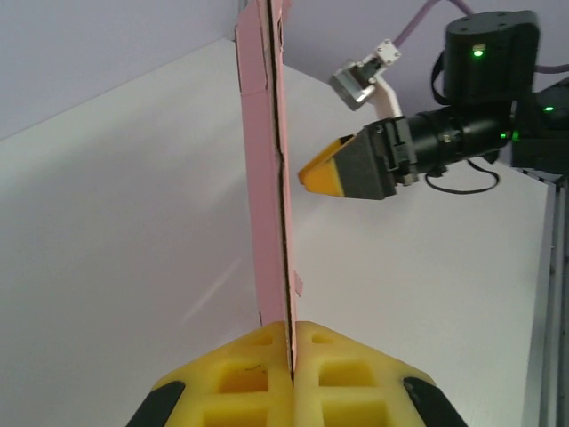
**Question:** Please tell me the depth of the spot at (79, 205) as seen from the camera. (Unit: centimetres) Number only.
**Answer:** 42.5

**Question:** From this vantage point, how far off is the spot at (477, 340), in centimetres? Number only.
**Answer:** 39.4

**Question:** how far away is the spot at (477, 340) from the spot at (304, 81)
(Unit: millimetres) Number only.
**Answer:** 546

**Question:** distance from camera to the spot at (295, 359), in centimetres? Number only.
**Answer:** 7.0

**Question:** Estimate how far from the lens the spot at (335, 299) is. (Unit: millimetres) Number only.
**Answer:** 399

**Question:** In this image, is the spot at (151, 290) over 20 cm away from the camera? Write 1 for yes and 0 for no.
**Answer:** 1

